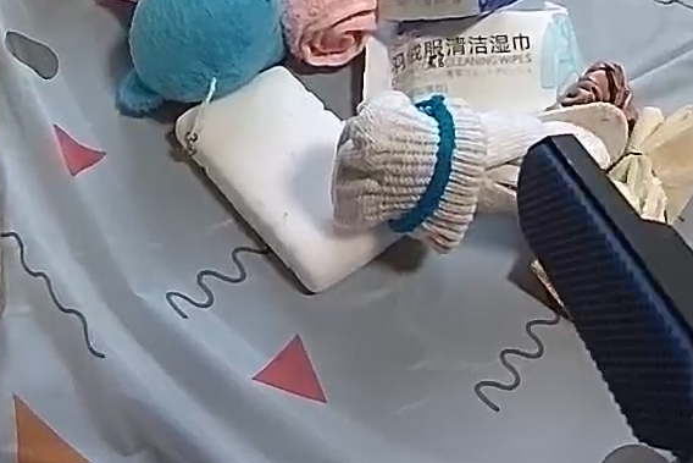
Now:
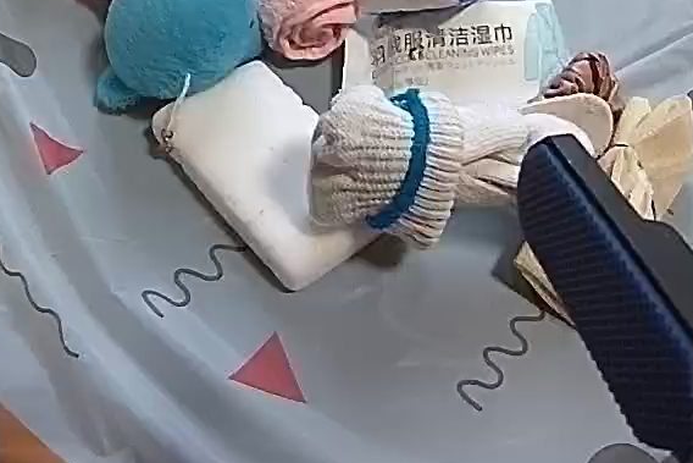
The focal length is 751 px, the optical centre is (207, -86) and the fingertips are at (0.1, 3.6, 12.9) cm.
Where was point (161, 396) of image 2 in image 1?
[184, 396]
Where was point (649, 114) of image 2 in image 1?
[662, 123]
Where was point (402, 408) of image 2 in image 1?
[420, 409]
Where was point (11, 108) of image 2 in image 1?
[33, 109]
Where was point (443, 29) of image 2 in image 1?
[463, 38]
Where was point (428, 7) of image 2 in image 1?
[448, 16]
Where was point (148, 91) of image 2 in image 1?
[172, 94]
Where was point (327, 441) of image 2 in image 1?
[347, 441]
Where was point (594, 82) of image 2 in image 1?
[610, 91]
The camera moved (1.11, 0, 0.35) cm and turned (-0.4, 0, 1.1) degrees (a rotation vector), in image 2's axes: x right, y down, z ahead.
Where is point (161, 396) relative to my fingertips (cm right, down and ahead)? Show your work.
Match in image 1: (184, 396)
Lens distortion: too large to triangulate
Depth ~ 22.1 cm
Right of the camera ~ -1.6 cm
Down from the camera ~ 16.6 cm
From the fingertips = (right, down, depth) - fingertips = (-1.6, 16.6, 22.1) - (0.1, 3.6, 12.9) = (-1.7, 13.0, 9.2) cm
Is that point where the fingertips would close? no
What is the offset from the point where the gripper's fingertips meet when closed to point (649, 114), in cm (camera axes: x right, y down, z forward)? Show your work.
Match in image 1: (662, 123)
Lens distortion: too large to triangulate
Depth ~ 27.0 cm
Right of the camera ~ 18.7 cm
Down from the camera ~ 8.4 cm
From the fingertips = (right, down, depth) - fingertips = (18.7, 8.4, 27.0) - (0.1, 3.6, 12.9) = (18.6, 4.8, 14.1) cm
Is that point where the fingertips would close? no
